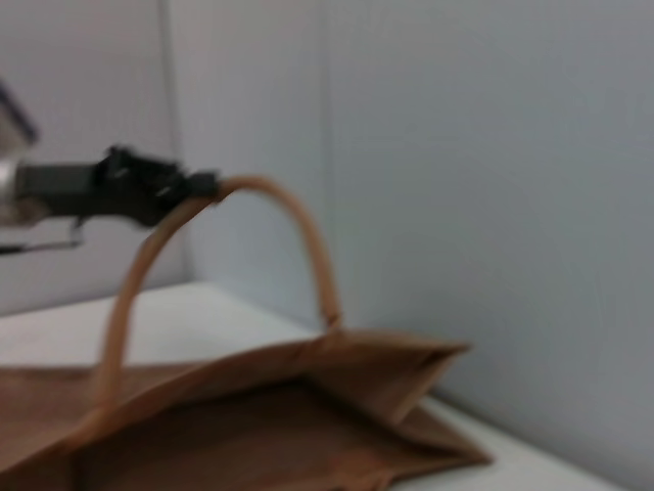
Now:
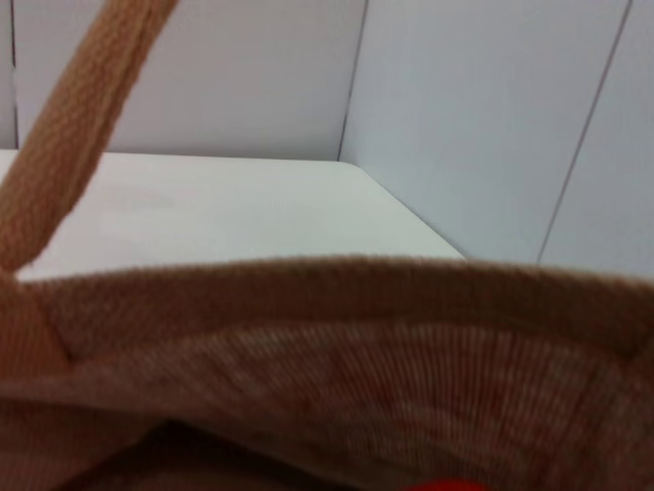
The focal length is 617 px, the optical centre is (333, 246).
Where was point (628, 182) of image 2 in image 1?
[352, 243]
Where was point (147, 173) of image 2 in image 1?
[12, 332]
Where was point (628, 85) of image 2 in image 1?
[334, 186]
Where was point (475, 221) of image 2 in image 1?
[281, 300]
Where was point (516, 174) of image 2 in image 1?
[295, 259]
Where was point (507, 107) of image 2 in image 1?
[278, 217]
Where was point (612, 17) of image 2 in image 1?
[315, 149]
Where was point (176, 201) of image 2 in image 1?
[42, 344]
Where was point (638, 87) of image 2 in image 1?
[338, 186]
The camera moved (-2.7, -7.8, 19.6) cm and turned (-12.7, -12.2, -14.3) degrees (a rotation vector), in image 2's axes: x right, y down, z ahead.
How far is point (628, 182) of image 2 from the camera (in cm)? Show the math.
Match in image 1: (352, 243)
Lens distortion: small
With the camera's turn undone = (352, 243) rotated by (12.7, 12.2, 14.3) degrees = (506, 125)
Parallax in x = 506 − 628 = -122 px
Pixels from centre = 506 − 333 = 173 px
Depth = (focal length × move right − pixels from centre × move ahead) / parallax = (617 × (-2.7) − 173 × 19.6) / (-122) = (-1665.9 − 3390.8) / (-122) = -5056.7 / (-122) = 41.4 cm
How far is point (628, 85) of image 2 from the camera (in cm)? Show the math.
Match in image 1: (334, 186)
Lens distortion: small
With the camera's turn undone = (334, 186) rotated by (12.7, 12.2, 14.3) degrees = (504, 59)
Parallax in x = 504 − 628 = -124 px
Pixels from centre = 504 − 333 = 171 px
Depth = (focal length × move right − pixels from centre × move ahead) / parallax = (617 × (-2.7) − 171 × 19.6) / (-124) = (-1665.9 − 3351.6) / (-124) = -5017.5 / (-124) = 40.5 cm
